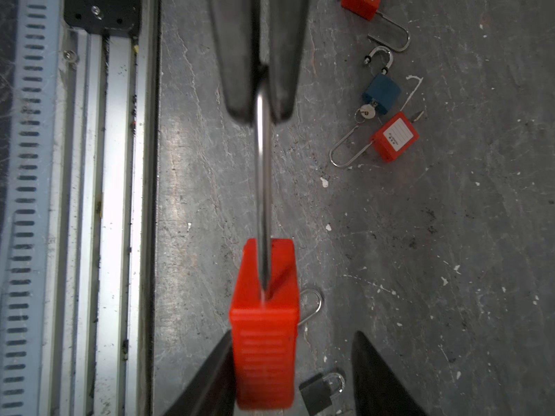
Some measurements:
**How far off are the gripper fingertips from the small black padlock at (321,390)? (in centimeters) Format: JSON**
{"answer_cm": 22.2}

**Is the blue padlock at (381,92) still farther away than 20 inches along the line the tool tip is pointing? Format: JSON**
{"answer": false}

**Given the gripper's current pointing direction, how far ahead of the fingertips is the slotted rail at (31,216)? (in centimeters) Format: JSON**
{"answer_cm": 15.1}

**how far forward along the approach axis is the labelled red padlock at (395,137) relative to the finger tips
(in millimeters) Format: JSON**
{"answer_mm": 227}

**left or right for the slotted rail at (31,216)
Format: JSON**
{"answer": "left"}

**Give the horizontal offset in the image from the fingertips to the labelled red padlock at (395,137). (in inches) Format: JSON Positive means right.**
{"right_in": 4.9}

